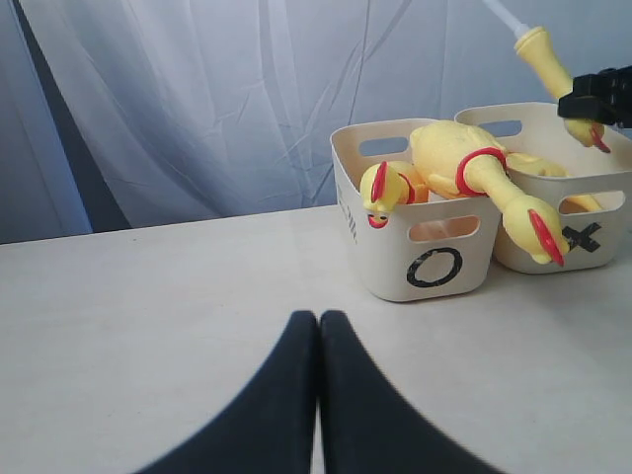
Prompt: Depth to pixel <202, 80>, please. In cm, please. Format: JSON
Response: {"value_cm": 83.7}

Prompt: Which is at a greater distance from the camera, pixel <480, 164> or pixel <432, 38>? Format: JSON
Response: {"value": "pixel <432, 38>"}

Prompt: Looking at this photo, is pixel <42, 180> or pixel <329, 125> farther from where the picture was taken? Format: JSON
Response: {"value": "pixel <42, 180>"}

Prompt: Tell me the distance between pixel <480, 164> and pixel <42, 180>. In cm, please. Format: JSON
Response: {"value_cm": 93.9}

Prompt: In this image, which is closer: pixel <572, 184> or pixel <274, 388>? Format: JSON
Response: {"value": "pixel <274, 388>"}

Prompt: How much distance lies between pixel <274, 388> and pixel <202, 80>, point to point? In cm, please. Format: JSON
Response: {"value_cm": 82.0}

